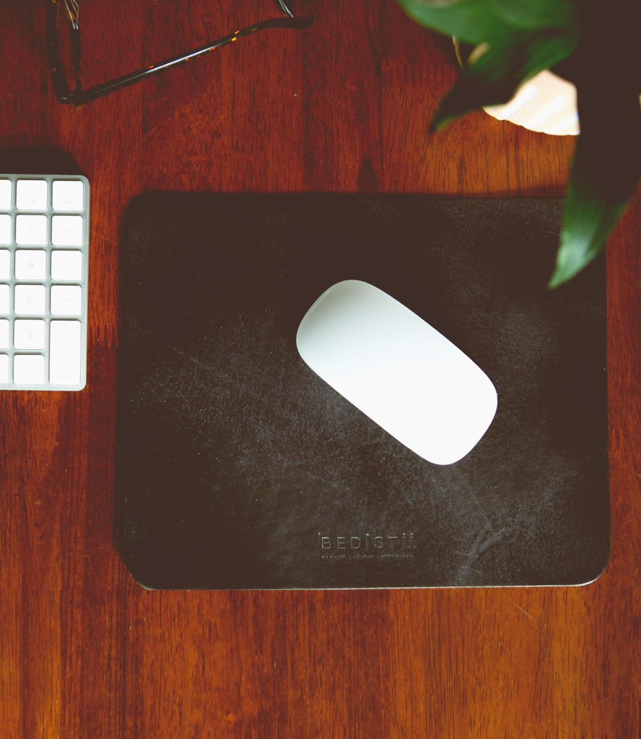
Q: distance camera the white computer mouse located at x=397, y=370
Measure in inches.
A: 18.1 inches
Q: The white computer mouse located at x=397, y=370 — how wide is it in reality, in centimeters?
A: 5.9 centimeters
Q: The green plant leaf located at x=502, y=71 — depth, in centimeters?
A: 35.8 centimeters
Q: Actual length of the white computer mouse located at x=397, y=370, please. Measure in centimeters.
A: 11.6 centimeters
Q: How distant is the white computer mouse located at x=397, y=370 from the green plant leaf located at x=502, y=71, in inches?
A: 6.5 inches
